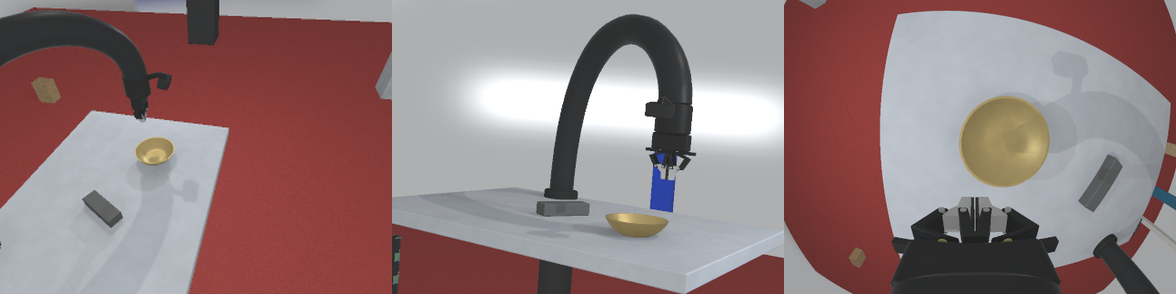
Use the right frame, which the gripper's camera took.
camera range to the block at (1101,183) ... 22.8 cm
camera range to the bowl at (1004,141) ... 22.3 cm
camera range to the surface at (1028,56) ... 20.1 cm
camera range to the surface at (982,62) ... 20.1 cm
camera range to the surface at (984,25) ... 18.7 cm
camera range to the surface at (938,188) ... 23.9 cm
